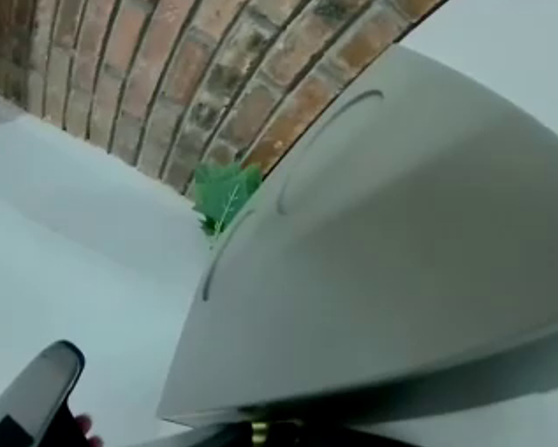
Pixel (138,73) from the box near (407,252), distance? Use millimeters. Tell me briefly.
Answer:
Looks like 492 mm.
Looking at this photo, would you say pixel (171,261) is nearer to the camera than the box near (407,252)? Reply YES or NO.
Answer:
NO.
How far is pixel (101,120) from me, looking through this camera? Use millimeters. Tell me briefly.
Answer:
I'd estimate 460 mm.
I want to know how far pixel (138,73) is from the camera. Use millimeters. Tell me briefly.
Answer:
Looks like 397 mm.
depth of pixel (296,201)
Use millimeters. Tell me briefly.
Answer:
It's about 143 mm away.
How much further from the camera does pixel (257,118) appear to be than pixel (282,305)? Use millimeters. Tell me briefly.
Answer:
Roughly 327 mm.
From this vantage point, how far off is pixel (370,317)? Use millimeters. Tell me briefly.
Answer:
The depth is 69 mm.
